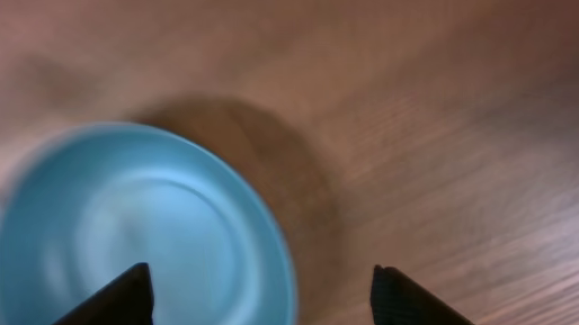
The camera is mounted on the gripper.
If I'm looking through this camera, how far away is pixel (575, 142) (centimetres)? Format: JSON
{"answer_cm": 23.6}
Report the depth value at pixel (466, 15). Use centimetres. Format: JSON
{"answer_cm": 23.2}
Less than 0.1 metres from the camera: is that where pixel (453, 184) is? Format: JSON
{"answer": false}
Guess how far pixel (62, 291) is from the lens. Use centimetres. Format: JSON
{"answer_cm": 25.8}
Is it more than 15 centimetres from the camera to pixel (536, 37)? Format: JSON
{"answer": true}
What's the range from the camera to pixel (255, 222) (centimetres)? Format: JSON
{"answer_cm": 25.8}
